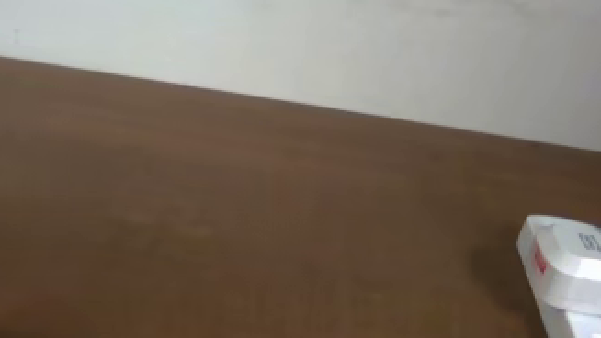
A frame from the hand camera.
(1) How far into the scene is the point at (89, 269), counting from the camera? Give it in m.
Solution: 0.359 metres
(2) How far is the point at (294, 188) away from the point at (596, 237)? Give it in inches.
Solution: 8.2 inches
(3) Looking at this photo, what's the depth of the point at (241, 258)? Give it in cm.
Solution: 39.5 centimetres
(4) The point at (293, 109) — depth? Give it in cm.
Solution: 61.6 centimetres
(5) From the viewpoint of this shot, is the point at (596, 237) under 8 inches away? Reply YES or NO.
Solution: NO
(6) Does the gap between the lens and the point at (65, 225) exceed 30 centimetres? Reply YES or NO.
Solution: YES
